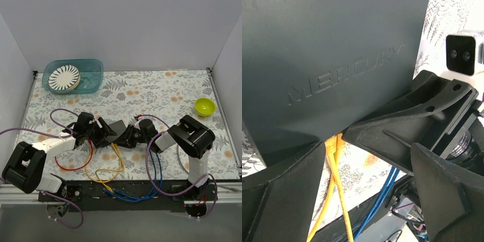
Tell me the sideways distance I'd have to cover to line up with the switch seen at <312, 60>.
30 mm left
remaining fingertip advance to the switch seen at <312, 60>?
14 mm
